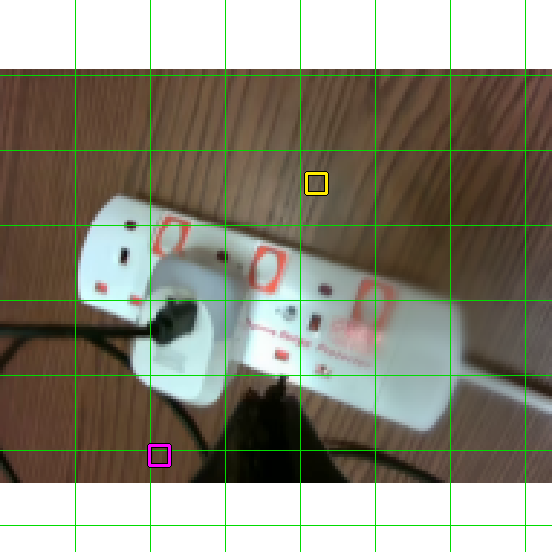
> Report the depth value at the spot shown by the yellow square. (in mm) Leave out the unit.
195
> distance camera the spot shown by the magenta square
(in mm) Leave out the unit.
250
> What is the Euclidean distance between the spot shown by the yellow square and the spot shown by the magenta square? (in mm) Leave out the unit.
203
